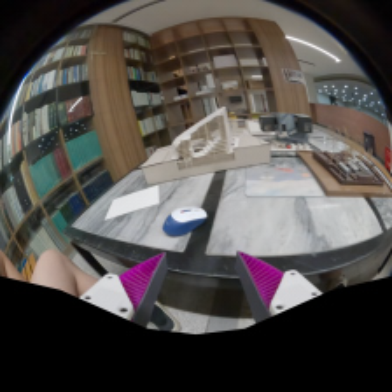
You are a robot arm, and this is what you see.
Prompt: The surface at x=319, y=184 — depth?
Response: around 15.3 in

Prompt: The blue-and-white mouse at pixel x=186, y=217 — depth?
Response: around 13.7 in

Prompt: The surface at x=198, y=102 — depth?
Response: around 111.7 in

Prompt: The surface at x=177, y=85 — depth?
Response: around 113.4 in

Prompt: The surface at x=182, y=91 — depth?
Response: around 136.6 in

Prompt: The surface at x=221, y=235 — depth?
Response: around 12.6 in

